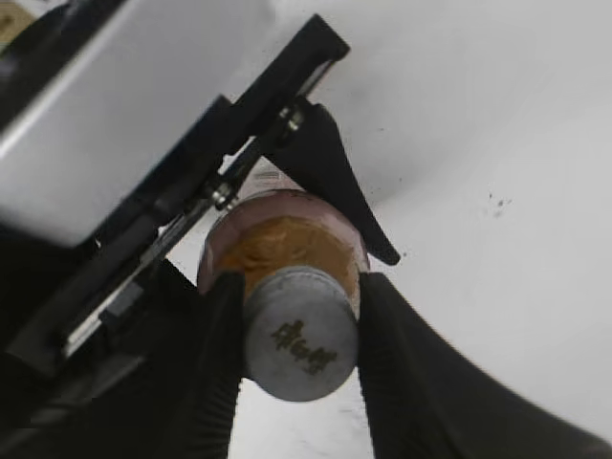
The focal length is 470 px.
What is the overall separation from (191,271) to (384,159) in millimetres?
155

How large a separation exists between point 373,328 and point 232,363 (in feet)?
0.098

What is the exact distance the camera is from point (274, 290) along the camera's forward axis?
0.109 metres

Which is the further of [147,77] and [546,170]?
[546,170]

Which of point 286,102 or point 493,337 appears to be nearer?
point 286,102

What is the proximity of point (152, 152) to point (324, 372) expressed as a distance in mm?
62

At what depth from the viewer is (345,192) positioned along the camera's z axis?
0.549 ft

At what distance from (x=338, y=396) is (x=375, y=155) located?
0.178 metres

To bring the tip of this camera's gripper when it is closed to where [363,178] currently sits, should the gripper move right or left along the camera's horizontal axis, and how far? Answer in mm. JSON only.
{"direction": "right", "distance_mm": 40}

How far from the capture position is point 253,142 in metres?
0.159

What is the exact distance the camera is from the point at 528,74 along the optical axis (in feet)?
1.055

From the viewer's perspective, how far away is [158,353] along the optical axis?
82 mm

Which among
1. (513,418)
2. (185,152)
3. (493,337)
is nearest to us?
(513,418)

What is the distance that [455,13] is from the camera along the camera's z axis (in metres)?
0.312

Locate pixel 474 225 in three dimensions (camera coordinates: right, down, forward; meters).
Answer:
(0.119, 0.009, 0.336)

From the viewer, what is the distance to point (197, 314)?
0.096 metres

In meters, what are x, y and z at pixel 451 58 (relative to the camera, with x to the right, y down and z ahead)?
(0.096, -0.103, 0.316)

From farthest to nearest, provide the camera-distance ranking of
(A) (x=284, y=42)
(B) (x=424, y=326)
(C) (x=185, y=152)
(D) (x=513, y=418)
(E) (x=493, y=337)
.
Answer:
(E) (x=493, y=337), (A) (x=284, y=42), (C) (x=185, y=152), (B) (x=424, y=326), (D) (x=513, y=418)

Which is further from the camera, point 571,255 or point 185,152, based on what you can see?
point 571,255

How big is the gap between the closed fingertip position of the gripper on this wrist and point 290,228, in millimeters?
31

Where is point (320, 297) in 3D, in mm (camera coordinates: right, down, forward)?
(3, 20, 107)

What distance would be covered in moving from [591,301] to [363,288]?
1.047ft

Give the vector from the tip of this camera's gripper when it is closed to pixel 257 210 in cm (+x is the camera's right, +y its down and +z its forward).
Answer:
(-1.5, -2.6, 2.9)

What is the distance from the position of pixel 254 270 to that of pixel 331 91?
0.670 ft

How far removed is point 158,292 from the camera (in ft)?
0.535

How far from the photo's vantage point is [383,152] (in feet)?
1.060

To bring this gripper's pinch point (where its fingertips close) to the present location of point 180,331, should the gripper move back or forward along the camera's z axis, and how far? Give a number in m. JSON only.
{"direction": "back", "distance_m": 0.032}
